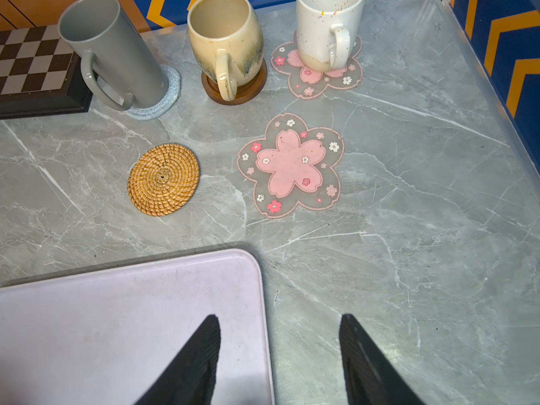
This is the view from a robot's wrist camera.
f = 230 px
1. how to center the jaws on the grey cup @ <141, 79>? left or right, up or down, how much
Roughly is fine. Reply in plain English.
I'd say 21 centimetres left and 8 centimetres up.
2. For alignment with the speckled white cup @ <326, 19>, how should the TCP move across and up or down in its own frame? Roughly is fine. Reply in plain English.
To line the gripper up with the speckled white cup @ <326, 19> in its own frame, it should move 5 centimetres right and 15 centimetres up.
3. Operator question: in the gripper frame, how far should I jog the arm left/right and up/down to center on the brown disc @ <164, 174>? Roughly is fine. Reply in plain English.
The alignment correction needed for the brown disc @ <164, 174> in the end effector's frame is 17 centimetres left and 3 centimetres down.
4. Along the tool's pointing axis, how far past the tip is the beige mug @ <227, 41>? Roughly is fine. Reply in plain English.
27 centimetres.
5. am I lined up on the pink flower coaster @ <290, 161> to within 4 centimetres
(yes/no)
Yes.
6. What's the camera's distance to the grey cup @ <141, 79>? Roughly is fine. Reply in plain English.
I'd estimate 34 centimetres.
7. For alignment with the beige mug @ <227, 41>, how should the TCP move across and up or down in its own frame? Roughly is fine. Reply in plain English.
7 centimetres left and 12 centimetres up in the gripper's frame.
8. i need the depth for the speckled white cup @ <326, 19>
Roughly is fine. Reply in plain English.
Looks like 28 centimetres.
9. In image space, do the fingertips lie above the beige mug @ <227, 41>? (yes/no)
No.
